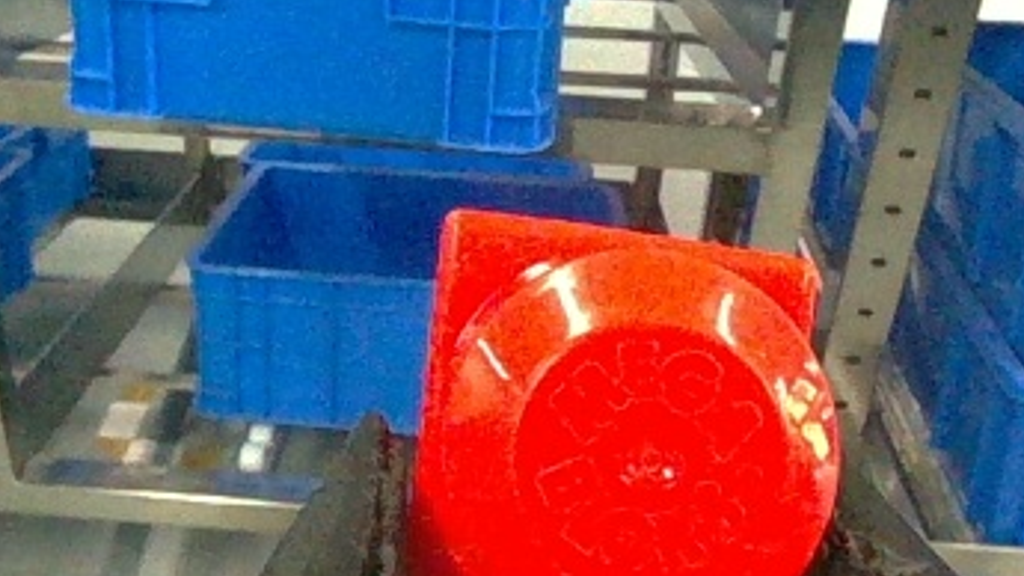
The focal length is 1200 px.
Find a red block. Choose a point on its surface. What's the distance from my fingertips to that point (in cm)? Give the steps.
Where the fingertips would meet: at (571, 464), depth ≈ 10.1 cm
Red block: at (618, 434), depth ≈ 7.8 cm
Forward = object depth - fingertip depth = 7.8 - 10.1 = -2.3 cm
Right of the fingertips ≈ 0.1 cm
Down from the fingertips ≈ -0.7 cm
Total distance = √(forward² + right² + down²) = √((-2.3)² + 0.1² + (-0.7)²) = 2.4 cm
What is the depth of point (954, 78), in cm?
86.5
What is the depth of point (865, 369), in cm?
100.2
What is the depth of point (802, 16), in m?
0.818
